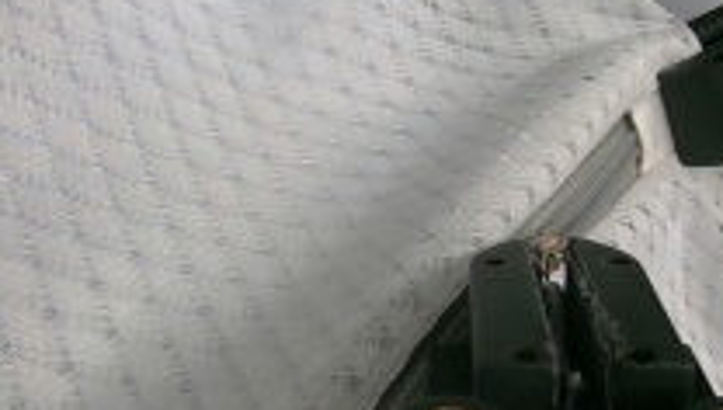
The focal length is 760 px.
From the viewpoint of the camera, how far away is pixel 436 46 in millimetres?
169

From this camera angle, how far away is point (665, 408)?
7.0 cm

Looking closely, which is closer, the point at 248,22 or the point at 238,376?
the point at 238,376

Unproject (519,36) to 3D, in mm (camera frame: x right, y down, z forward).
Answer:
(37, -39, 176)

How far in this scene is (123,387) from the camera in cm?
9.5

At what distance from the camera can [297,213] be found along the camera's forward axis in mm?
122

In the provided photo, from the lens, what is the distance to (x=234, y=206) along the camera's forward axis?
0.385 ft

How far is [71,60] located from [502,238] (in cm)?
7.6

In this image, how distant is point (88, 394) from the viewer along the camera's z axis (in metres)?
0.09

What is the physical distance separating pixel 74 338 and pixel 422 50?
3.93 inches

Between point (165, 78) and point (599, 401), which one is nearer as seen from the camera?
point (599, 401)

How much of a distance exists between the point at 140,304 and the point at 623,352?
0.06 m

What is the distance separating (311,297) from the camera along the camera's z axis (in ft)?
0.35

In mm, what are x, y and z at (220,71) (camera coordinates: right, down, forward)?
(-23, -22, 136)

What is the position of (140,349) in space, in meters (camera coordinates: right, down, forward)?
(-0.027, 0.018, 0.097)

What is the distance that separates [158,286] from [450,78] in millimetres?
87

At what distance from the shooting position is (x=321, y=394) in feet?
0.32

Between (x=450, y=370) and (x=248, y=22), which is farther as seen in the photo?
(x=248, y=22)

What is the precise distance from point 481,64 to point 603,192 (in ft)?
0.13

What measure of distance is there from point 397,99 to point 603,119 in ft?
0.14

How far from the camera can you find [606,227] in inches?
6.19
